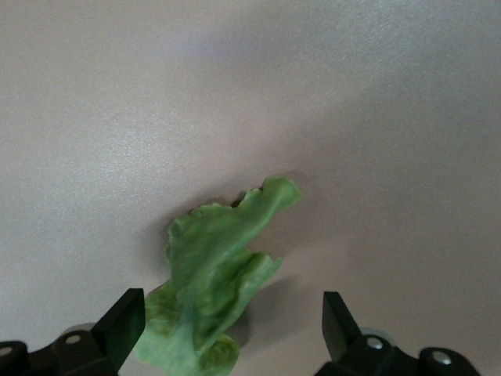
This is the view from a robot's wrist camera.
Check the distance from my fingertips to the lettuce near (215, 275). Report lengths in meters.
about 0.03 m
